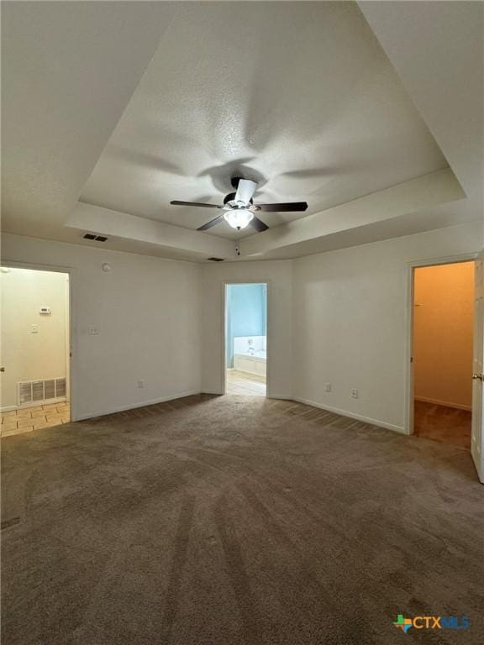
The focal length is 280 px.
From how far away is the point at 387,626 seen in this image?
1.31m

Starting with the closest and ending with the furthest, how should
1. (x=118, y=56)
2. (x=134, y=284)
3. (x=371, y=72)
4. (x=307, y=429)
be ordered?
(x=118, y=56) < (x=371, y=72) < (x=307, y=429) < (x=134, y=284)

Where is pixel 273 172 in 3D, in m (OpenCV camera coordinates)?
(0.28, -1.35, 2.52)

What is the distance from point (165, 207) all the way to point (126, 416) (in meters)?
2.96

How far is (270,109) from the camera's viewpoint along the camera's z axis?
1.76 metres

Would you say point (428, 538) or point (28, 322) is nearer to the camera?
point (428, 538)

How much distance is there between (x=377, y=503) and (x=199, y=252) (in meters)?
3.74

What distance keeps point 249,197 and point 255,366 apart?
5.05 meters

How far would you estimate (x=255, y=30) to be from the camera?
50.3 inches

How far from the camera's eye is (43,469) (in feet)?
8.78

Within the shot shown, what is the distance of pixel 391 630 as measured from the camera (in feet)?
4.25

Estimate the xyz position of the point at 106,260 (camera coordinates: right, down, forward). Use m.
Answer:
(-2.01, -0.92, 4.16)

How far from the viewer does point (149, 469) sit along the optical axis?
8.75 ft

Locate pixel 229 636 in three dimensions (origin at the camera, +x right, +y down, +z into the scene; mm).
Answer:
(-55, 1416, 1265)

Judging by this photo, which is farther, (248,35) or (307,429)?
(307,429)

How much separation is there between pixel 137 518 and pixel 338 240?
361 centimetres

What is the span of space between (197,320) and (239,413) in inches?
76.5

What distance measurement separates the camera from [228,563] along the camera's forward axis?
1.63 metres

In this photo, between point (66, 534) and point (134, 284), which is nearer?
point (66, 534)

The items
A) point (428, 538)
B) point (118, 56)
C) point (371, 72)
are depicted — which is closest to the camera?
point (118, 56)

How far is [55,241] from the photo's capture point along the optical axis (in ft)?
12.2

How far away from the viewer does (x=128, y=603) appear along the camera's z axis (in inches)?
55.4

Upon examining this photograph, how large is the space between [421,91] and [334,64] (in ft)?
1.53
